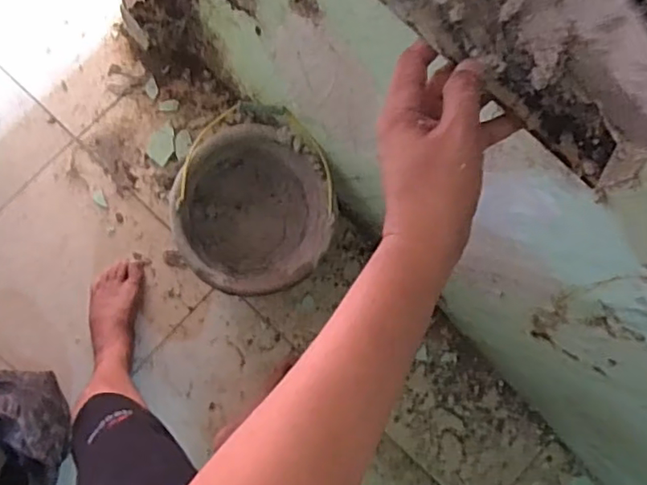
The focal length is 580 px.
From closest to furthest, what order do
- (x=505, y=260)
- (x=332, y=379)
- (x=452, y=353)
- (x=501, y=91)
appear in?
(x=332, y=379) → (x=501, y=91) → (x=505, y=260) → (x=452, y=353)

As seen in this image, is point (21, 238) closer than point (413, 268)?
No

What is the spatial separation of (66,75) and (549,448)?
1342mm

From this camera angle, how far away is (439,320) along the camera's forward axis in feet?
4.28

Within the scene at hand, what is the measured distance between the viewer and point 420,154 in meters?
0.34

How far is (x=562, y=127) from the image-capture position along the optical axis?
1.344ft

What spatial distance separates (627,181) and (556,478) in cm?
115.2

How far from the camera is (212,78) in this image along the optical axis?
1167 mm

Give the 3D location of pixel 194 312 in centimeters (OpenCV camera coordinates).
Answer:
(-27.1, 14.6, 118.6)

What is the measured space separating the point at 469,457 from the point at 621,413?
53.7cm

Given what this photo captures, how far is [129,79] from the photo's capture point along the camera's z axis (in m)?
1.14

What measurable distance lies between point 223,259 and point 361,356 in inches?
34.07

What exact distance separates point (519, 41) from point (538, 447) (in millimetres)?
1213

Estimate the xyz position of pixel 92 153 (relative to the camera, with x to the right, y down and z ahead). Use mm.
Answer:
(-462, -177, 1117)

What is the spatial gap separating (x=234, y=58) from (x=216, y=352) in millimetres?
587

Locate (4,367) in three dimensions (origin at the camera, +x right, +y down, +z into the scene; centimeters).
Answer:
(-63.1, 24.6, 110.4)

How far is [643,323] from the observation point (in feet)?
2.08

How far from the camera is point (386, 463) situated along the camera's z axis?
1.29 meters

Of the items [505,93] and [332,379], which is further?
[505,93]

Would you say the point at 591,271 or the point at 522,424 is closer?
the point at 591,271

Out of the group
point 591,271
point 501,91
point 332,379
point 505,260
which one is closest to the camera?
point 332,379

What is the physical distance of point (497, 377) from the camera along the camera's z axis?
4.373ft

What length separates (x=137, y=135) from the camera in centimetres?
114.9
